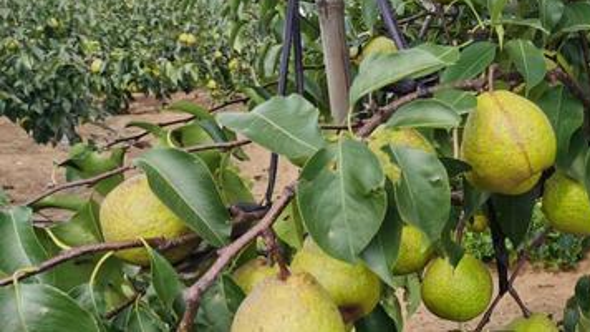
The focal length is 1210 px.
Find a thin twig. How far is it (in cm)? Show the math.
Location: (126, 168)
Opposite edges: (20, 205), (249, 140)
Apparent span = √((249 - 20)² + (205 - 140)²) = 238 px
Real span ≈ 19.8 cm
Distance from the camera = focal length × real span / apparent span = 1210 × 19.8 / 238 = 100.7 cm
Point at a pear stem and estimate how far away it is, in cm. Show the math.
Location: (275, 253)
Opposite edges: (267, 229), (285, 279)
Apparent span = √((285 - 267)² + (279 - 229)²) = 53 px
Real span ≈ 3.8 cm
Distance from the camera = focal length × real span / apparent span = 1210 × 3.8 / 53 = 86.8 cm
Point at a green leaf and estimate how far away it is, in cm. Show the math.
Location: (342, 198)
Opposite edges: (342, 258), (343, 138)
Apparent span = √((343 - 342)² + (258 - 138)²) = 120 px
Real span ≈ 8.5 cm
Distance from the camera = focal length × real span / apparent span = 1210 × 8.5 / 120 = 85.7 cm
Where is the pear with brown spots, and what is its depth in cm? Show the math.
Location: (507, 143)
Opposite edges: (504, 90), (511, 195)
Apparent span = √((511 - 504)² + (195 - 90)²) = 105 px
Real span ≈ 8.8 cm
Distance from the camera = focal length × real span / apparent span = 1210 × 8.8 / 105 = 101.4 cm
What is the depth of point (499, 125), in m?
1.018
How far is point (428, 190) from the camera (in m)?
0.897
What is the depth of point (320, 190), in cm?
86.7
